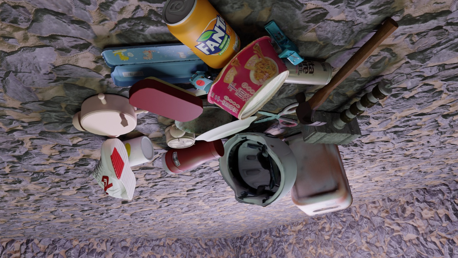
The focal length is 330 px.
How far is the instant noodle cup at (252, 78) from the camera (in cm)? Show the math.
Edge pixels: (207, 101), (270, 38)
Physical span across the view ≈ 17.9 cm
Span in pixels = √((270 − 207)² + (101 − 38)²) = 89 px
Distance = focal length × physical span / span in pixels = 330 × 17.9 / 89 = 66.4 cm
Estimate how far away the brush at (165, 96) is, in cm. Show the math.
Edge pixels: (131, 87), (202, 111)
Physical span across the view ≈ 17.2 cm
Span in pixels = √((202 − 131)² + (111 − 87)²) = 75 px
Distance = focal length × physical span / span in pixels = 330 × 17.2 / 75 = 75.7 cm
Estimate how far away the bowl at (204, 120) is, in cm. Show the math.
Edge pixels: (177, 127), (222, 109)
Physical span across the view ≈ 13.2 cm
Span in pixels = √((222 − 177)² + (127 − 109)²) = 48 px
Distance = focal length × physical span / span in pixels = 330 × 13.2 / 48 = 90.8 cm
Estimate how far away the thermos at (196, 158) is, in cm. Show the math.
Edge pixels: (162, 165), (223, 146)
Physical span across the view ≈ 21.2 cm
Span in pixels = √((223 − 162)² + (165 − 146)²) = 64 px
Distance = focal length × physical span / span in pixels = 330 × 21.2 / 64 = 109.3 cm
